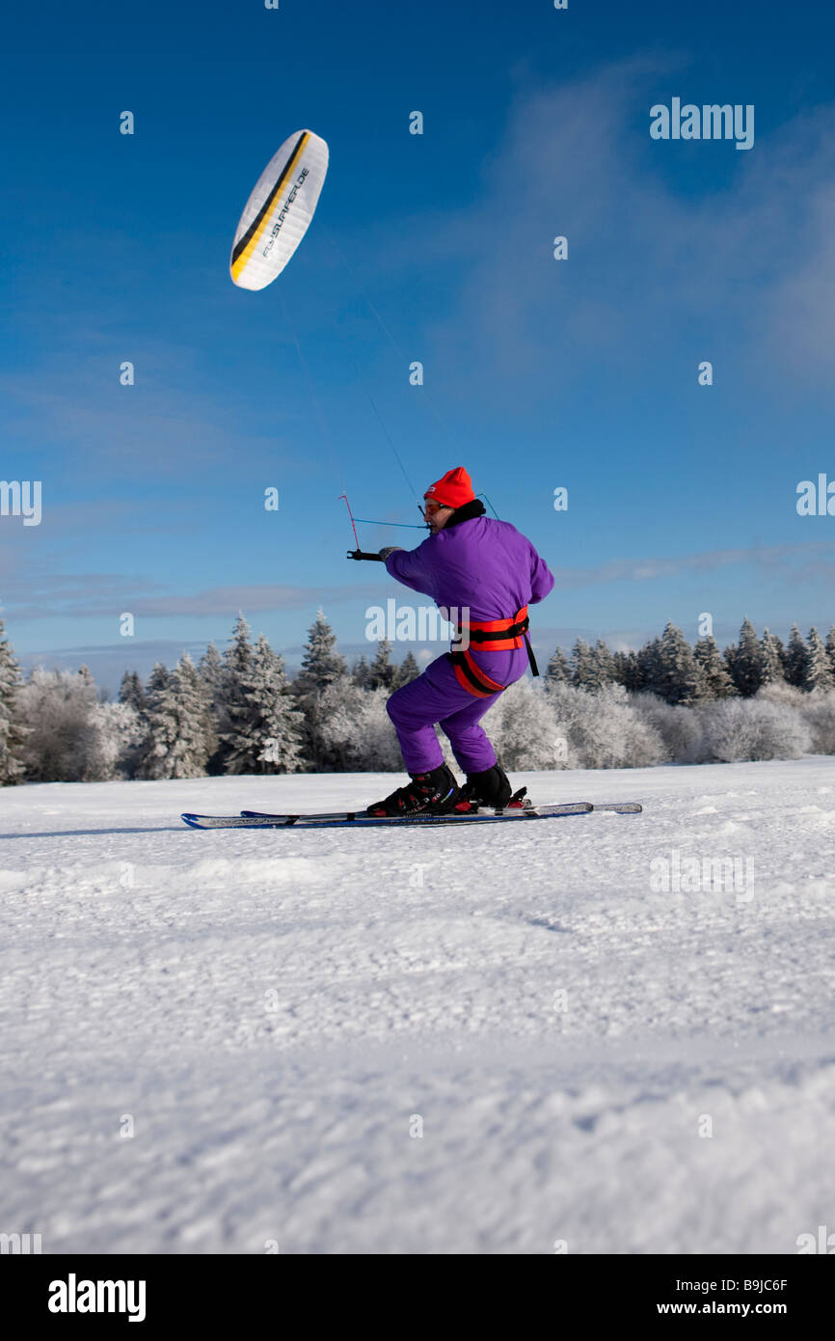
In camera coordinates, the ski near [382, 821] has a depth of 12.9 feet.
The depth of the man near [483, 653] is 12.4 feet.
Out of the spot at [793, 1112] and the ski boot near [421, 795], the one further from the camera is the ski boot near [421, 795].
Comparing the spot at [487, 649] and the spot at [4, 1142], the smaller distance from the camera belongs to the spot at [4, 1142].
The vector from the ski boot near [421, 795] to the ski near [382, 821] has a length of 0.8 feet.
